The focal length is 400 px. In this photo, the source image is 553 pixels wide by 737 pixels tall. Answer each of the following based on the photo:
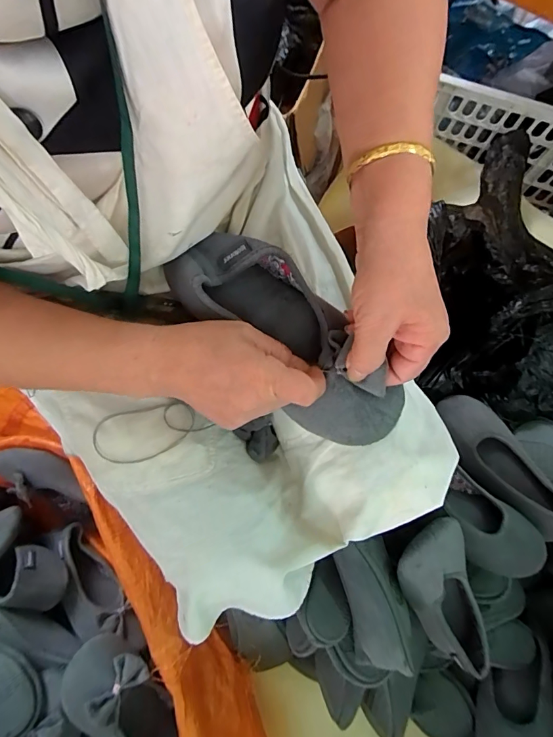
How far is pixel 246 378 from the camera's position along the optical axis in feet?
0.912

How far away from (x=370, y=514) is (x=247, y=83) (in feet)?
1.070

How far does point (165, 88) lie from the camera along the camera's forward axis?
191mm

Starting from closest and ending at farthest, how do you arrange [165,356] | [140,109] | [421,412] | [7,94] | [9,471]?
[7,94], [140,109], [165,356], [421,412], [9,471]

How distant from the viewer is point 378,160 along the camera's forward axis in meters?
0.260

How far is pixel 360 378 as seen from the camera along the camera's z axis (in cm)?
29.5

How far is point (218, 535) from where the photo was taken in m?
0.327

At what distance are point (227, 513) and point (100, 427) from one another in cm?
13.1

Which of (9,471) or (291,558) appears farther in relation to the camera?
(9,471)

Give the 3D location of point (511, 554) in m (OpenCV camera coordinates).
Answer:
(0.301, 0.238, 0.511)

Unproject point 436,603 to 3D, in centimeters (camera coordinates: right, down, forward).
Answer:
(19.1, 28.2, 47.7)

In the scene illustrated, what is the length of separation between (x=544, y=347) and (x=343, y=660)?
54.6cm

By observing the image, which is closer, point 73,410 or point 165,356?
point 165,356

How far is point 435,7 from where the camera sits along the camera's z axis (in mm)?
261

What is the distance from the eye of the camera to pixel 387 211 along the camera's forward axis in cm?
25.4

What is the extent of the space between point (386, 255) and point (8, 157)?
20.7cm

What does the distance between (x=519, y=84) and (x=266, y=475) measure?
0.807m

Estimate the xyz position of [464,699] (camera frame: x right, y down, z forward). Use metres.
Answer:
(0.299, 0.526, 0.633)

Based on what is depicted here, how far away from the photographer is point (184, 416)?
0.347 metres

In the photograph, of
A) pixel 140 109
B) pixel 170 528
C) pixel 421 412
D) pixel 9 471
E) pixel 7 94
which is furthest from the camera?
pixel 9 471

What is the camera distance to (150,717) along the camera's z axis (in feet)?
1.873

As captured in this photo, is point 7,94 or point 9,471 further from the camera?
point 9,471

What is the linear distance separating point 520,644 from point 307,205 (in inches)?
28.29
